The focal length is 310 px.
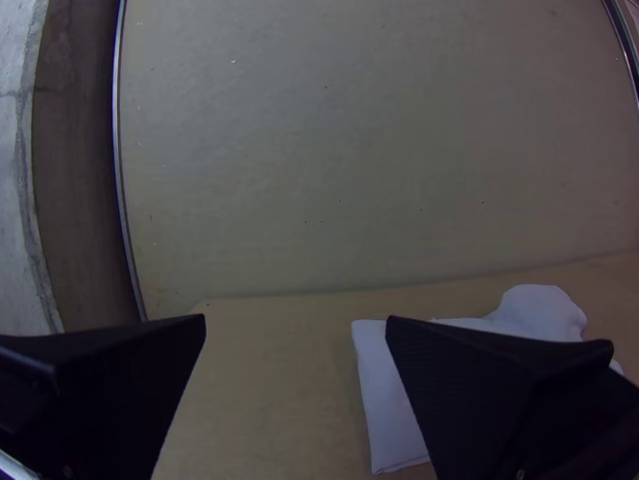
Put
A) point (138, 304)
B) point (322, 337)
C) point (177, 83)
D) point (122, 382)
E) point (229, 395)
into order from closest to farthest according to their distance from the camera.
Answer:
point (122, 382) < point (229, 395) < point (322, 337) < point (177, 83) < point (138, 304)

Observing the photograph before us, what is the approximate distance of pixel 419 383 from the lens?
0.08m

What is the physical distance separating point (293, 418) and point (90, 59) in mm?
715

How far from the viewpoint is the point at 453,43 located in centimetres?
49.8

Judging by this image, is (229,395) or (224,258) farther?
(224,258)

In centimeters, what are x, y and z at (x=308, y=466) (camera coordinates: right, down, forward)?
(-0.5, 16.9, 18.3)

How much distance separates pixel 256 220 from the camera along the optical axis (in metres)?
0.56

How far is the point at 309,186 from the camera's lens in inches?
21.81

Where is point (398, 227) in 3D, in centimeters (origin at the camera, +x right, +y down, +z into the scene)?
(15.0, -2.4, 56.9)

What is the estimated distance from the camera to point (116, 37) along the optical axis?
43.6 cm

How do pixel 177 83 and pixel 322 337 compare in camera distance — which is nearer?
pixel 322 337

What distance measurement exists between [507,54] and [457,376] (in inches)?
28.97

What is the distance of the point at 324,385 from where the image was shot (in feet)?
0.93

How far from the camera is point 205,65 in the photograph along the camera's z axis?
19.07 inches

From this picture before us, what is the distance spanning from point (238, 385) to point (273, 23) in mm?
594

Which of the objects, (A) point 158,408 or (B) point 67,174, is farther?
(B) point 67,174

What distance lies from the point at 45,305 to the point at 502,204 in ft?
2.99

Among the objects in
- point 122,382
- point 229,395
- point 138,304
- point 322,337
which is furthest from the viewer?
point 138,304

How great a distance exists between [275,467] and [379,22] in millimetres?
688

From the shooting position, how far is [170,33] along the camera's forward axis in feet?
1.50

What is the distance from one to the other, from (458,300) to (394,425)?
11.72 inches

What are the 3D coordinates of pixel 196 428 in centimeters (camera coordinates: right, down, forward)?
(-10.6, 16.8, 22.0)

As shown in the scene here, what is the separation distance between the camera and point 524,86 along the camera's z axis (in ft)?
1.67
